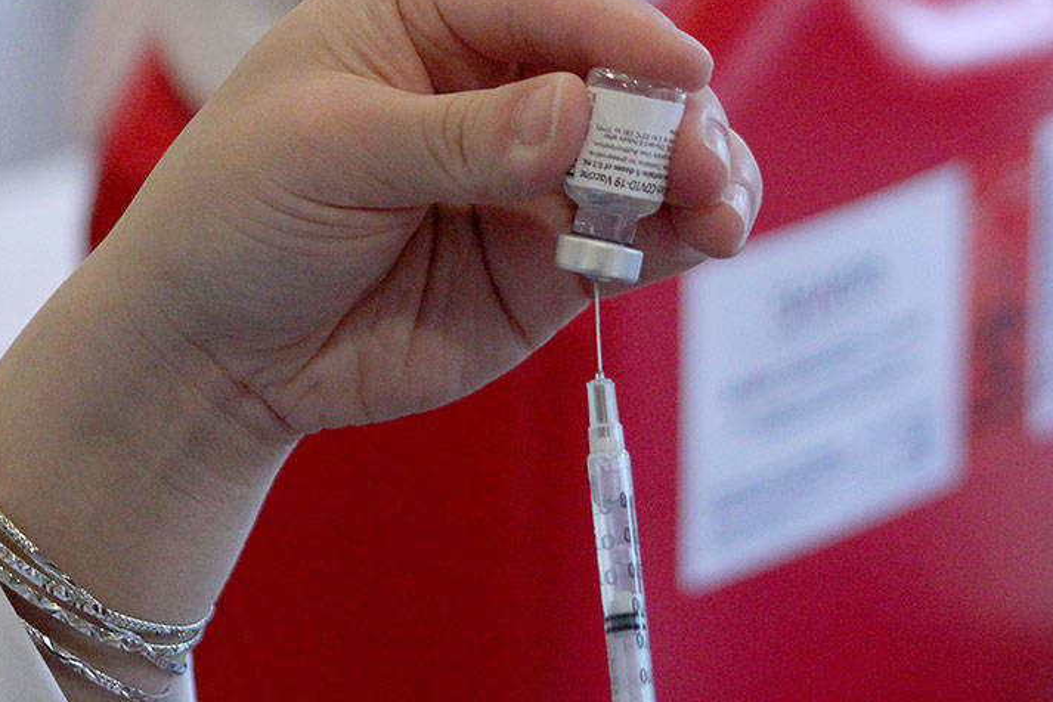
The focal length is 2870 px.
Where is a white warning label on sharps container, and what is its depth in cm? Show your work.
Pixel: (824, 382)
Opposite edges: (697, 593), (948, 166)
Size in pixels = √((948 - 697)² + (593 - 166)²) = 495 px
Physical size ≈ 12.3 cm
Distance = focal length · physical size / size in pixels = 2870 · 12.3 / 495 = 71.3 cm
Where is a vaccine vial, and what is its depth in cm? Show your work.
Pixel: (619, 173)
Opposite edges: (594, 280), (640, 79)
Size in pixels = √((640 - 594)² + (280 - 79)²) = 206 px
Physical size ≈ 3.5 cm
Distance = focal length · physical size / size in pixels = 2870 · 3.5 / 206 = 48.8 cm
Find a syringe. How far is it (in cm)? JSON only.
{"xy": [623, 606], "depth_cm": 53.7}
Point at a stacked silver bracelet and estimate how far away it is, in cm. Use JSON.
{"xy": [52, 594], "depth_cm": 54.3}
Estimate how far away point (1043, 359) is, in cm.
79.1
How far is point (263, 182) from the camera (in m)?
0.51
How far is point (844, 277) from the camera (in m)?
0.71
